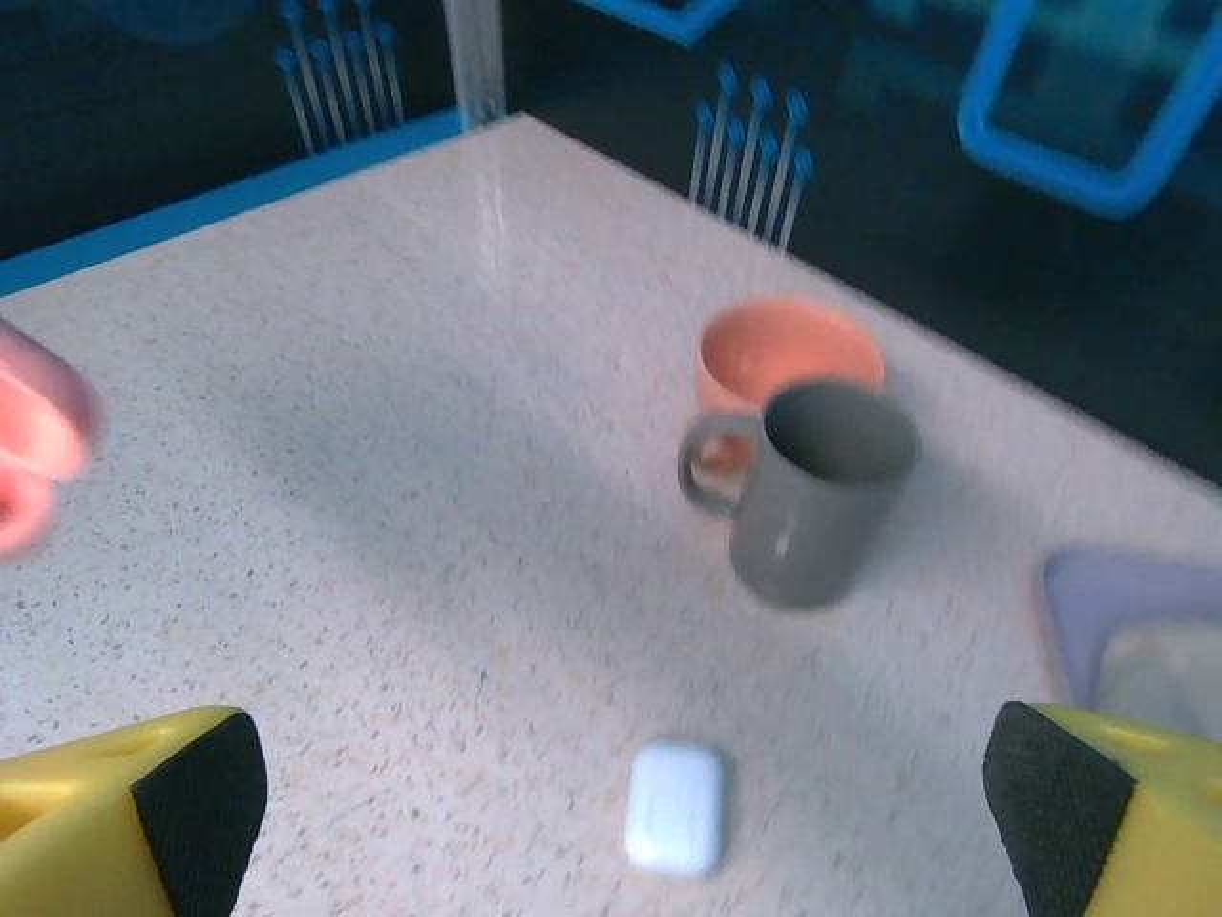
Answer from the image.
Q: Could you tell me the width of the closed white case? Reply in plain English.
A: Maybe 4.3 centimetres.
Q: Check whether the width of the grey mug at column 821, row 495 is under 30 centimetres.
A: Yes.
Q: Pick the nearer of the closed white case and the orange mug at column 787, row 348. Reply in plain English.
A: The closed white case, it seems.
